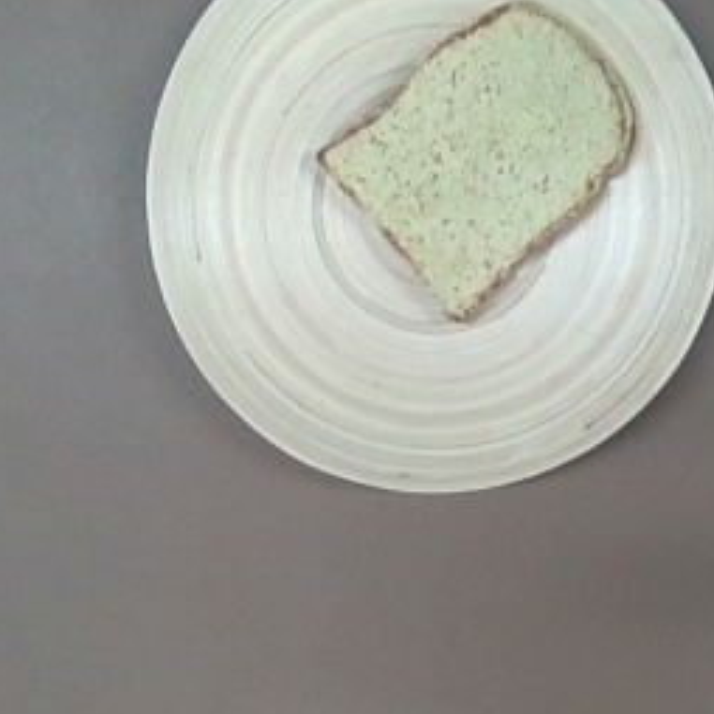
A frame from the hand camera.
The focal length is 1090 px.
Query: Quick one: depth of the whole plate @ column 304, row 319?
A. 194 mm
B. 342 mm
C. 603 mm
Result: C.
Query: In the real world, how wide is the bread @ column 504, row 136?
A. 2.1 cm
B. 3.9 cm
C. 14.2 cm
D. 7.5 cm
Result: C.
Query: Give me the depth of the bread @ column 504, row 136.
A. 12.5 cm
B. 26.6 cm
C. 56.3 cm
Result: C.
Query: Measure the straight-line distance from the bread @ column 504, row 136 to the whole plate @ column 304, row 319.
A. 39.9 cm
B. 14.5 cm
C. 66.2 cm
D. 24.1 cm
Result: B.
